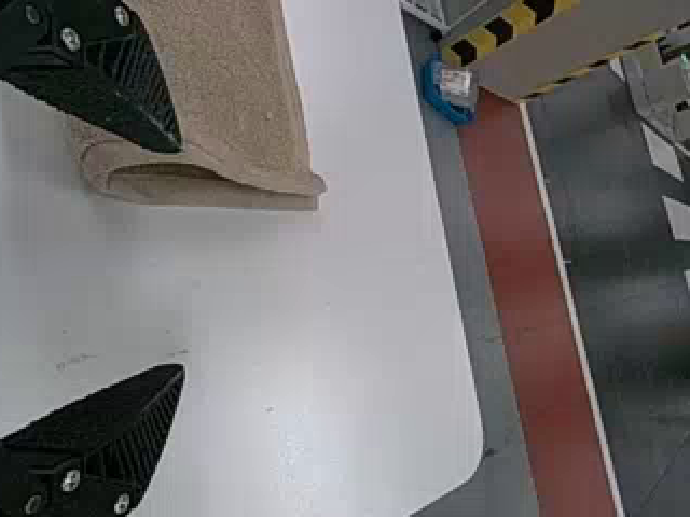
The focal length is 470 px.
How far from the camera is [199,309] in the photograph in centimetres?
26.4

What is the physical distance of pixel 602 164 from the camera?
396.9 centimetres

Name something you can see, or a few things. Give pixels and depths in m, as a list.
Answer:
- towel (223, 98): 0.302 m

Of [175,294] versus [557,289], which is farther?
[557,289]

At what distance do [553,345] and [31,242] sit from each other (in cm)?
258.5

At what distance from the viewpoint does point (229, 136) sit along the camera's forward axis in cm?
30.0

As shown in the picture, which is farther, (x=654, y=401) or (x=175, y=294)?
(x=654, y=401)

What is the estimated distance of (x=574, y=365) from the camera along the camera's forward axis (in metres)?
2.57

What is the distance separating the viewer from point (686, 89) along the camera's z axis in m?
5.40

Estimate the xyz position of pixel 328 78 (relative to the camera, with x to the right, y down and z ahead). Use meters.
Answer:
(-0.013, -0.150, 0.390)

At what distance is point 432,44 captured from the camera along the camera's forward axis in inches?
88.40

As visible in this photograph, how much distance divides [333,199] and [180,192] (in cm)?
12.6

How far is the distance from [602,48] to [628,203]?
2.51 meters

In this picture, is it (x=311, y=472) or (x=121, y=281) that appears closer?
(x=121, y=281)

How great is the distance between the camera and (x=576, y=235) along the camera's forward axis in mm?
3105

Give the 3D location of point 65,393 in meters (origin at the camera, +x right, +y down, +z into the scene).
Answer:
(-0.123, 0.060, 0.211)

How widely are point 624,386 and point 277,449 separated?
3494 millimetres

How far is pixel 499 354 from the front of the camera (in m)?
2.04
